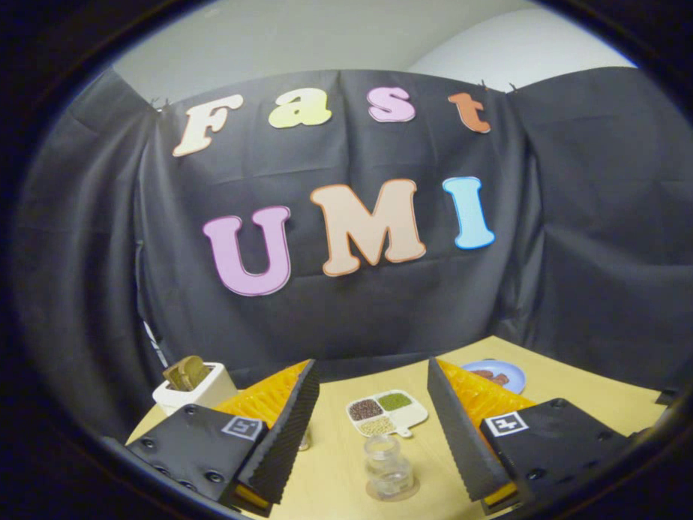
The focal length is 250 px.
Along the viewing direction, how far away is the white sectioned dish? Use a full sentence.
The white sectioned dish is at a depth of 40.3 cm.
How far away from the viewer does the surface at (x=543, y=149) sit? Use a full sentence.
Looking through the camera, the surface at (x=543, y=149) is about 86.0 cm away.
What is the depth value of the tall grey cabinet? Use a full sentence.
I can't see the tall grey cabinet here.
